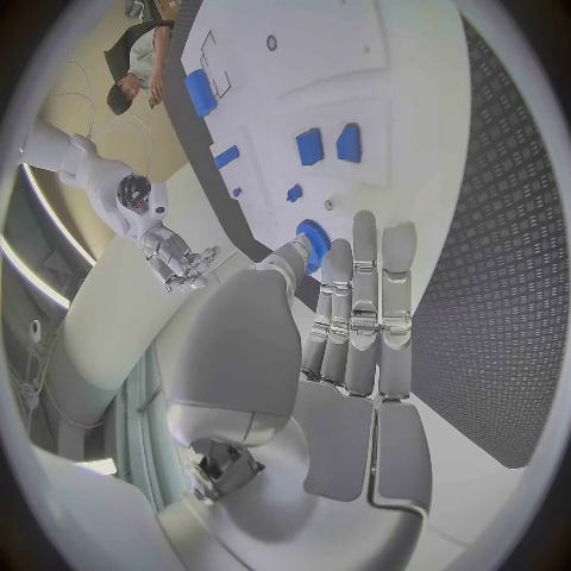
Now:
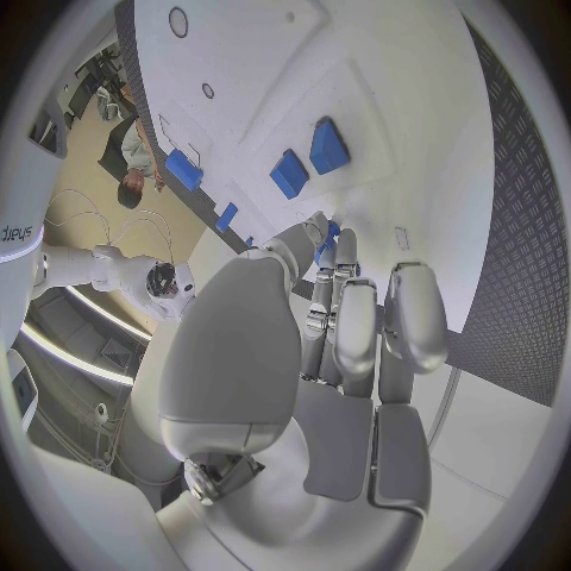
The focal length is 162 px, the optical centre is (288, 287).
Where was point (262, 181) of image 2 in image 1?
[277, 141]
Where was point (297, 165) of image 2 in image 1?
[318, 144]
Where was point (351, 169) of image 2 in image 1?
[357, 168]
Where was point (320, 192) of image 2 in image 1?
[326, 173]
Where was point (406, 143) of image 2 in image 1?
[401, 171]
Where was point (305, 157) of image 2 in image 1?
[327, 141]
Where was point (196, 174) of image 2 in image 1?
[211, 103]
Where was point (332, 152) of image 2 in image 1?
[349, 149]
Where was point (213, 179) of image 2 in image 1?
[224, 116]
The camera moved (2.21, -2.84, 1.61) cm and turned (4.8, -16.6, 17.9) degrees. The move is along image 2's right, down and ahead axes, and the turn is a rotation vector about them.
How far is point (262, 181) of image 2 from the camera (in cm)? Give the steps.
In image 1: (277, 141)
Lens distortion: too large to triangulate
Depth by eye ≈ 14.7 cm
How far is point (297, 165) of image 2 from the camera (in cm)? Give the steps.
In image 1: (318, 144)
Lens distortion: too large to triangulate
Depth by eye ≈ 9.6 cm
